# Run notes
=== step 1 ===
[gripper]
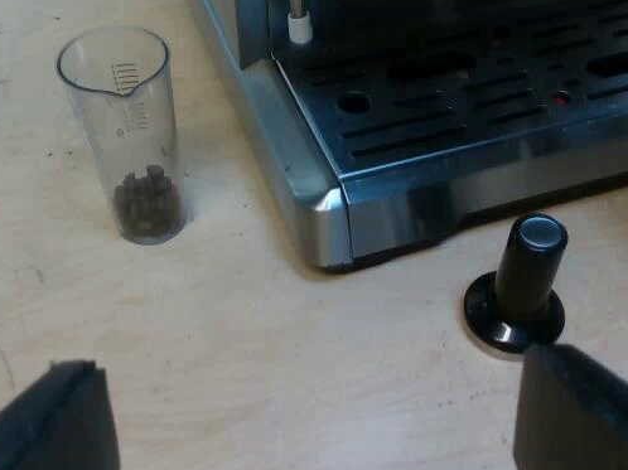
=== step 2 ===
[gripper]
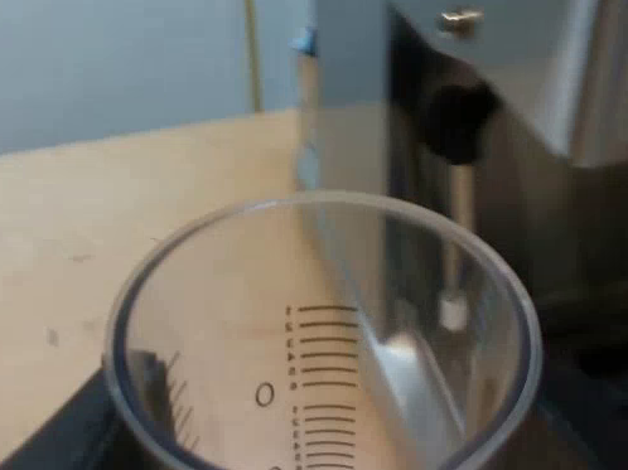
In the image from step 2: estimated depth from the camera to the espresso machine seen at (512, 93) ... 20 cm
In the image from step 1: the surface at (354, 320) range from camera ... 39 cm
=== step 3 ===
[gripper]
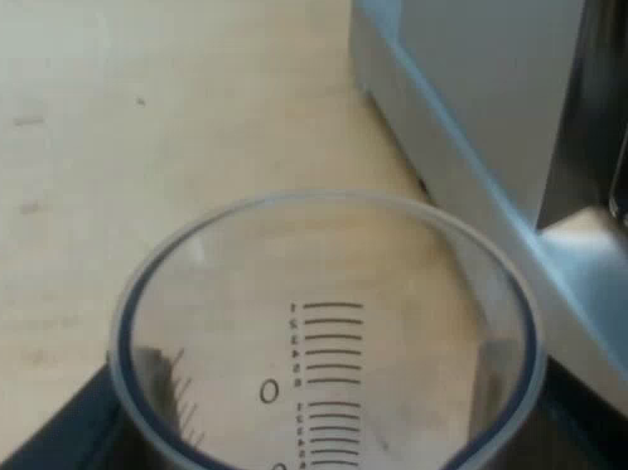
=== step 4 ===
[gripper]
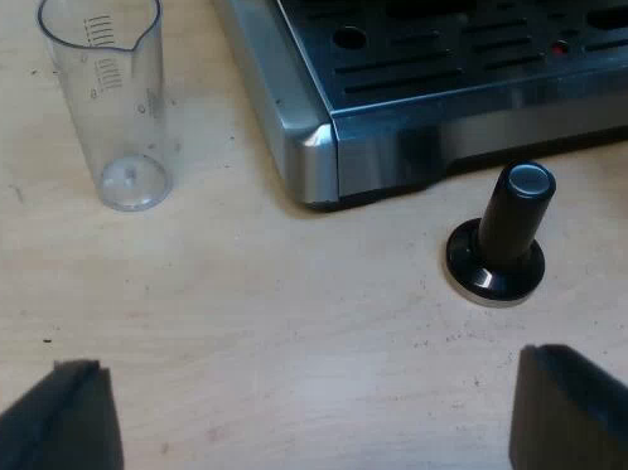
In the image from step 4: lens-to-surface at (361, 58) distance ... 41 cm
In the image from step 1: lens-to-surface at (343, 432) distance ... 35 cm
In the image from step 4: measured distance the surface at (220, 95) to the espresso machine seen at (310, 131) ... 11 cm
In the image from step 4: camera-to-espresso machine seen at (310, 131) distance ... 37 cm
